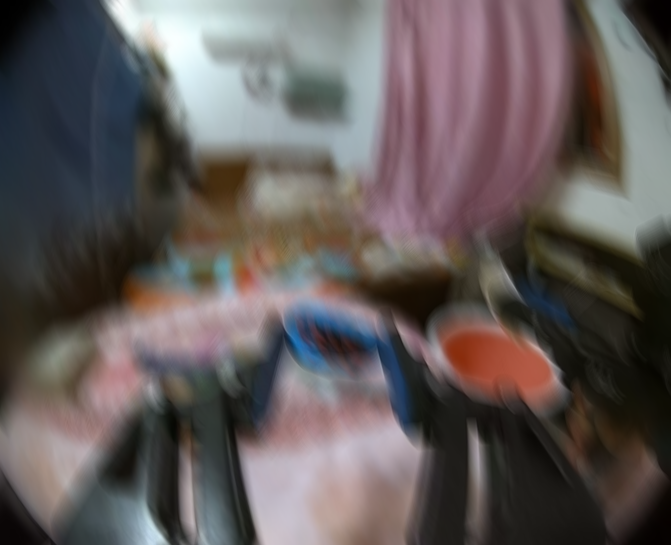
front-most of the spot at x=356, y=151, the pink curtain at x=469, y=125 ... The pink curtain at x=469, y=125.
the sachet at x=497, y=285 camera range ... 13.9cm.
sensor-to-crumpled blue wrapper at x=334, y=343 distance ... 11.1cm.
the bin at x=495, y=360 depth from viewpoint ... 44.5cm.
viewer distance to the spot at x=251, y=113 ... 216.7cm.
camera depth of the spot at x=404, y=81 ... 125.4cm.
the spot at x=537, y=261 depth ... 62.4cm.
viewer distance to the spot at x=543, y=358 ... 34.2cm.
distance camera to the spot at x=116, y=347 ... 25.2cm.
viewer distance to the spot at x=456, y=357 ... 45.8cm.
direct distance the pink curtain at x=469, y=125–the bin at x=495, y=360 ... 103.8cm.
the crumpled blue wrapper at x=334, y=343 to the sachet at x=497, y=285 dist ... 11.0cm.
